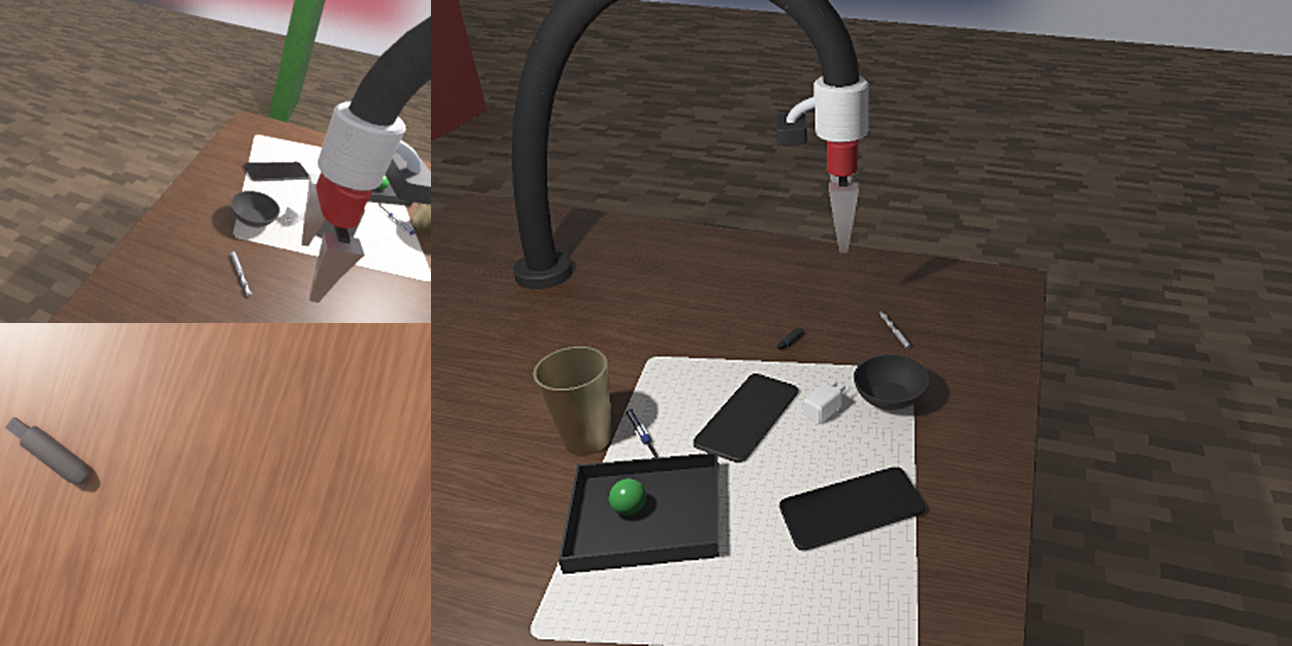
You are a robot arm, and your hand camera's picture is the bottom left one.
The estimated depth of the plug at (x=49, y=451) from the camera is 0.263 metres.
The picture puts pixel (x=270, y=529) at a depth of 0.273 metres.
The estimated depth of pixel (x=183, y=527) from the camera is 0.275 metres.
Pixel (x=115, y=543) lies at roughly 0.276 metres from the camera.
